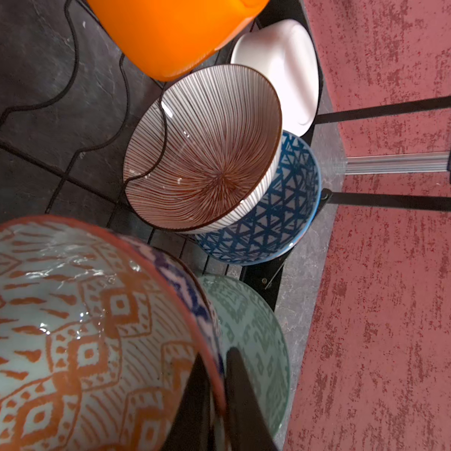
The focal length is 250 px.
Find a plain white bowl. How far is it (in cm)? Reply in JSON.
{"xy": [277, 50], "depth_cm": 22.0}
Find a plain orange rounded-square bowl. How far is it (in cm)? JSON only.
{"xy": [167, 35], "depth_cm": 14.7}
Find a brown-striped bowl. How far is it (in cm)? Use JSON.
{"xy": [207, 183], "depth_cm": 20.3}
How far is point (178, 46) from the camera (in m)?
0.154
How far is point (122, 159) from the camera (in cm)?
19.5
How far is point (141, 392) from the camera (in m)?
0.125
